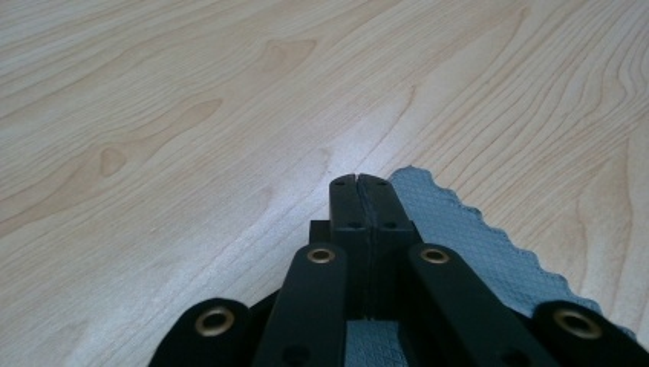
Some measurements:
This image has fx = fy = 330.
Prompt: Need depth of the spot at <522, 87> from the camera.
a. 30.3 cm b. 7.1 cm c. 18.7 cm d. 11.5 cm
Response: c

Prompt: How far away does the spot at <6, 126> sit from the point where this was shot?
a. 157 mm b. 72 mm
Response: a

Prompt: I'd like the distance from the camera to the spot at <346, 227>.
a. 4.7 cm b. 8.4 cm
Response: b

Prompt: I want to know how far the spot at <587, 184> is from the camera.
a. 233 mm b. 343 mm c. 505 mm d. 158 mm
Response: d

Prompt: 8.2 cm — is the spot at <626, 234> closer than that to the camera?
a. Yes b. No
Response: b

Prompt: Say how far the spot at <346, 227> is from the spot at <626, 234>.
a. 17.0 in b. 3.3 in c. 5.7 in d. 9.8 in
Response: c

